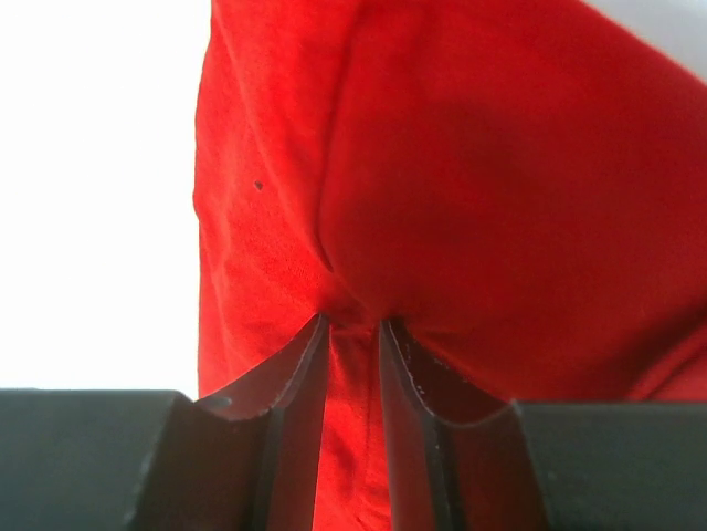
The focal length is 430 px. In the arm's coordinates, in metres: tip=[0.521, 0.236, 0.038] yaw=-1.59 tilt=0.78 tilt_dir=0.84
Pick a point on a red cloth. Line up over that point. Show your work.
Red cloth: pixel (479, 170)
Spot straight below the gripper: (350, 321)
Offset right in the image ≈ 0.034 m
Offset up in the image ≈ 0.053 m
Image right, in the arm's axes = (cos(yaw), sin(yaw)) = (cos(-1.59), sin(-1.59)) = (-0.019, -1.000)
Image up, in the arm's axes = (-sin(yaw), cos(yaw)) = (1.000, -0.019)
Move = offset right · image right + offset up · image up = 0.034 · (-0.019, -1.000) + 0.053 · (1.000, -0.019) = (0.052, -0.035) m
New position = tip + move = (0.521, 0.236) + (0.052, -0.035) = (0.573, 0.201) m
Length of the move = √(0.052² + (-0.035)²) = 0.063 m
Lined up already (within 0.02 m)? 0.063 ≥ 0.02, so no
